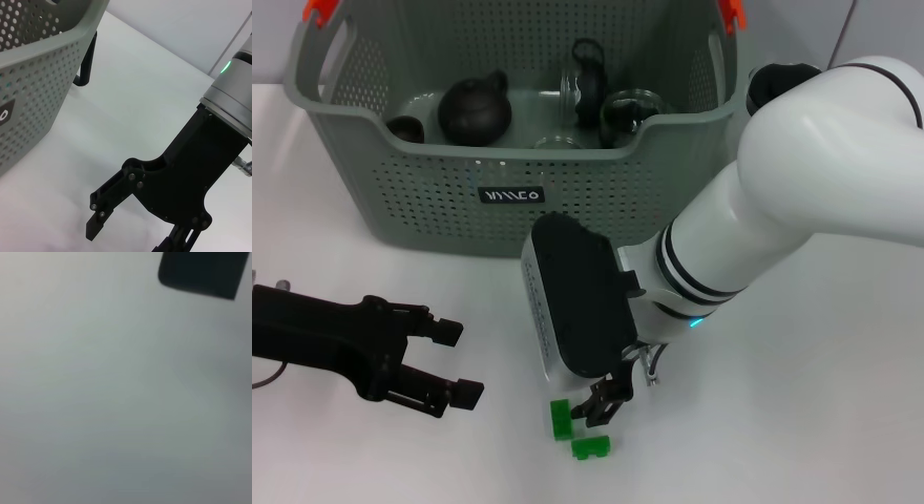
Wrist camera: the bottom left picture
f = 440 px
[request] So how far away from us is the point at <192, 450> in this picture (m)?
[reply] 0.220
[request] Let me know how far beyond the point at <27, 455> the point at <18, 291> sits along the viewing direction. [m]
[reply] 0.033
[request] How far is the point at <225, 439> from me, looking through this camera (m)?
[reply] 0.226
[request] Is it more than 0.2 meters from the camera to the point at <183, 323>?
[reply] Yes.
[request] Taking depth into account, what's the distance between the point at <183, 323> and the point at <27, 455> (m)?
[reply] 0.112
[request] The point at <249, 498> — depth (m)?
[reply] 0.217
